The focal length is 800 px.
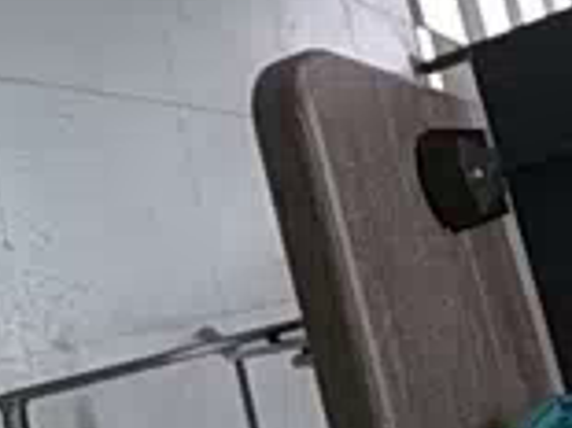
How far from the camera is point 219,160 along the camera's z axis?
1.614m

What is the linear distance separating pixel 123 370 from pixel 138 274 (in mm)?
381

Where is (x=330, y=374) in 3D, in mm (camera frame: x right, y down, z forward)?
(27, 90, 461)

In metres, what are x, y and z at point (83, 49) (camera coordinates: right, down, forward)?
(-0.323, -0.274, 1.415)

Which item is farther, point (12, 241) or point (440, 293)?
point (12, 241)

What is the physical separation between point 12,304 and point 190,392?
368 mm

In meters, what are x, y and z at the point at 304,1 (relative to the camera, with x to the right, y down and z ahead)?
(0.051, -0.538, 2.039)

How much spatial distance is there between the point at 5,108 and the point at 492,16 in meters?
2.172

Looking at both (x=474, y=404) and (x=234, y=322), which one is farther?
(x=234, y=322)

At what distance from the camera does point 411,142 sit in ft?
1.885

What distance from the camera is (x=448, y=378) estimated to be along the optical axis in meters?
0.519

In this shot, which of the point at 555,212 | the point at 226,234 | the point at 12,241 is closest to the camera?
the point at 555,212

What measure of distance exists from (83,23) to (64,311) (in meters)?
0.491

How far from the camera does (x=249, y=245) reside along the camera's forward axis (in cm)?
162.4

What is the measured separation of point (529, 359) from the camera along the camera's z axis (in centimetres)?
63.7

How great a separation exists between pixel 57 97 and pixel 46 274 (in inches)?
11.28

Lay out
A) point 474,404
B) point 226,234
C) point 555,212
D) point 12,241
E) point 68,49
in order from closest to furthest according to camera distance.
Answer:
point 474,404 → point 555,212 → point 12,241 → point 68,49 → point 226,234

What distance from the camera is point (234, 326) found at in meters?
1.513

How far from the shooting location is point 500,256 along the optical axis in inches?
25.56

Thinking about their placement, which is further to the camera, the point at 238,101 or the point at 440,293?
the point at 238,101

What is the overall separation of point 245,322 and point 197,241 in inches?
7.06

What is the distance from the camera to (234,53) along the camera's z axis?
175.4cm

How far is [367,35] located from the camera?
7.428 feet
